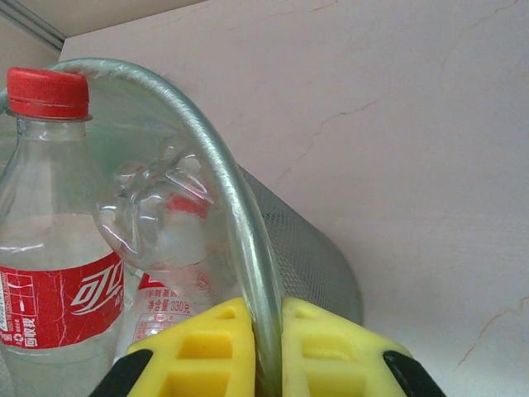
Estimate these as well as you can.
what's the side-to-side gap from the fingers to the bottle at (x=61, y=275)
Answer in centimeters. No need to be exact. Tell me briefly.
Measured left/right from the fingertips, the bottle at (x=61, y=275) sits 9 cm to the left.
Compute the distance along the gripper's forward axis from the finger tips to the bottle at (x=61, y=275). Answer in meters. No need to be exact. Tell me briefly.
The axial distance from the jaws to the bottle at (x=61, y=275) is 0.05 m.
